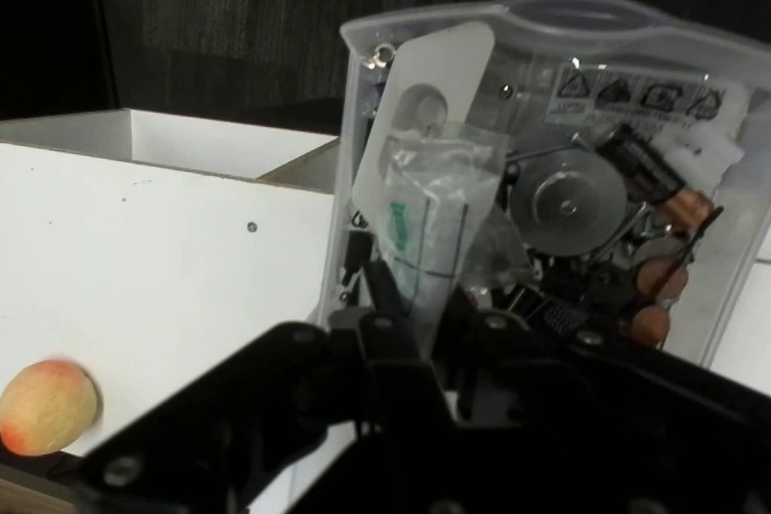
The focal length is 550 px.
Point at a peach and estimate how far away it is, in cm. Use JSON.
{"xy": [49, 398], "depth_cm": 44.9}
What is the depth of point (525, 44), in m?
0.203
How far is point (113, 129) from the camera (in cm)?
70.2
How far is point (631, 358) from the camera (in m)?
0.112
